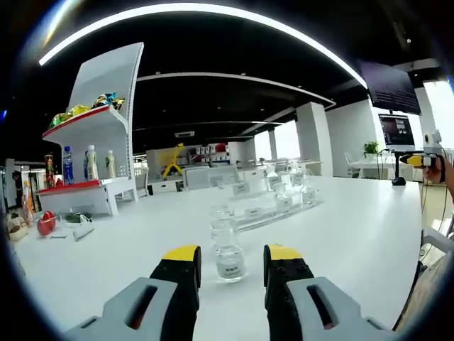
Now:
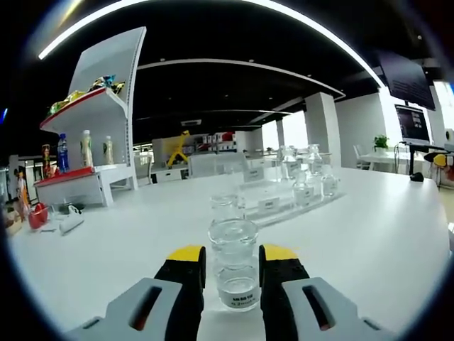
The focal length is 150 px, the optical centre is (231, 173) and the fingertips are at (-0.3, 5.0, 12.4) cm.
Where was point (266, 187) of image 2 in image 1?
[251, 199]
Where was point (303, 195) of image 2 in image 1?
[283, 204]
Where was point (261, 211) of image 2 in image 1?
[247, 217]
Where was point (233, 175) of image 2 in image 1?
[224, 188]
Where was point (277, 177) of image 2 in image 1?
[262, 189]
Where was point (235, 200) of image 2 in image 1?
[226, 209]
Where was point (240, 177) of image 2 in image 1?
[230, 191]
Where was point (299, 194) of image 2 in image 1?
[279, 203]
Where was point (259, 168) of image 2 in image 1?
[246, 183]
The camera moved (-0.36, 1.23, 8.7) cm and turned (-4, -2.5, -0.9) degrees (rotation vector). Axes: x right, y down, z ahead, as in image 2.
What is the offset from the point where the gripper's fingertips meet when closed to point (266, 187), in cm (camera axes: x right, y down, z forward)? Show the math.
Same point in image 1: (251, 199)
Lens distortion: small
With the camera's turn undone = (251, 199) rotated by (4, 2.5, 0.9) degrees = (257, 189)
Disparity in x = 257 − 266 = -9 px, too small to triangulate
Depth ≈ 32.3 cm
Right of the camera ≈ 7.7 cm
Down from the camera ≈ 3.3 cm
From the fingertips = (right, down, depth) − fingertips = (7.7, 3.3, 32.3) − (-0.3, 5.0, 12.4) = (8.0, -1.7, 19.9) cm
Would the fingertips close on that exact spot? no
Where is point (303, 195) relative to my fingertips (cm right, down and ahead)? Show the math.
Same point in image 1: (283, 204)
Lens distortion: too large to triangulate
Depth ≈ 32.1 cm
Right of the camera ≈ 17.0 cm
Down from the camera ≈ 5.3 cm
From the fingertips = (right, down, depth) − fingertips = (17.0, 5.3, 32.1) − (-0.3, 5.0, 12.4) = (17.3, 0.3, 19.7) cm
Would the fingertips close on that exact spot? no
